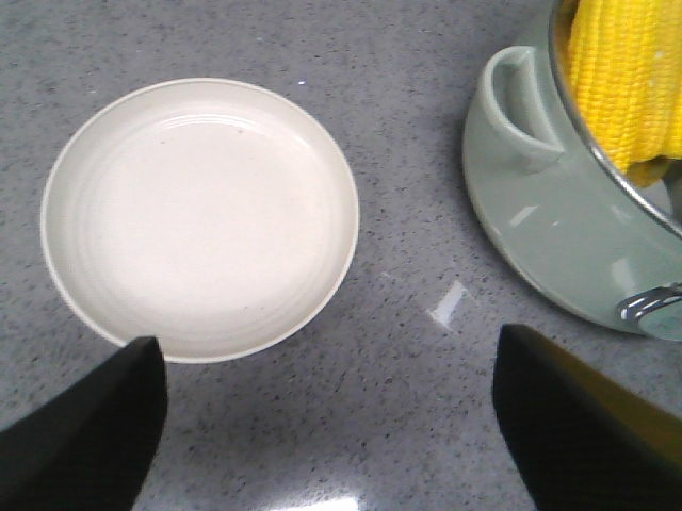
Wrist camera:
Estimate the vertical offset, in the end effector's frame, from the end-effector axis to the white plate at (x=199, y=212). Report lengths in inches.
1.7 inches down

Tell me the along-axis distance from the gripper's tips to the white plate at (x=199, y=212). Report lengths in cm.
23.2 centimetres

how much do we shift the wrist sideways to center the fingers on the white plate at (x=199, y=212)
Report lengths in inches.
3.2 inches to the left

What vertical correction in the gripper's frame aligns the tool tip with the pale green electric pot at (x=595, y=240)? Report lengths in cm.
4.0 centimetres down

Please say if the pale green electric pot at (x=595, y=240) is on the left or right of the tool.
right

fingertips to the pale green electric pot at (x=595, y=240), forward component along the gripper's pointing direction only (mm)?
169 millimetres

